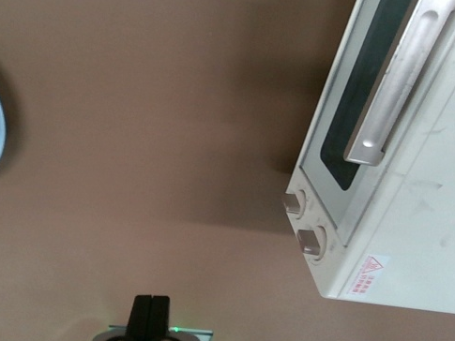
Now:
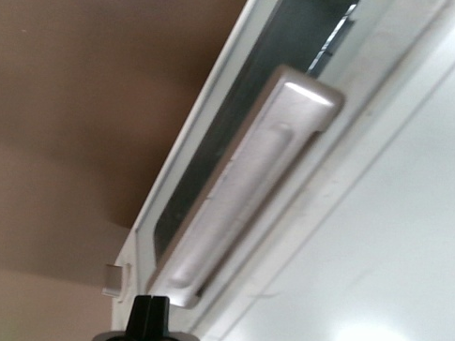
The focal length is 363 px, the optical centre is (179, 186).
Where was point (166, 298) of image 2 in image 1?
on the gripper
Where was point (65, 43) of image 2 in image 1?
[237, 34]
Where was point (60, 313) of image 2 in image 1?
[236, 259]
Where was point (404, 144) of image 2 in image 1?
out of view
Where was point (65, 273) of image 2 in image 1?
[240, 220]
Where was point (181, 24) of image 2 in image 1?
[317, 1]
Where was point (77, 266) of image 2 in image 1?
[249, 213]
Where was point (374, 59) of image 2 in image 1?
out of view
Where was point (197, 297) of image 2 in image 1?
[382, 152]
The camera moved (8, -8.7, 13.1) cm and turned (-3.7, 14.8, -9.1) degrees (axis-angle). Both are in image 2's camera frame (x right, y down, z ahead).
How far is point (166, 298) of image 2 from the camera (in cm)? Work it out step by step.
In image 1: it moves with the camera, so can't triangulate
Estimated depth ≈ 14.6 cm
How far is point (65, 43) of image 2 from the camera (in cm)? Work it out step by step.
In image 1: (237, 34)
Lens distortion: small
Corrected for the turn = (237, 34) rotated by (3.7, -14.8, 9.1) degrees = (169, 12)
Disparity in x = 169 - 65 = 104 px
Pixels from centre = 169 - 179 = -10 px
Depth = (focal length * move right - pixels from centre * move ahead) / disparity = (363 * 8 - (-10) * 13.1) / 104 = (2904 - (-131)) / 104 = 3035 / 104 = 29.2 cm
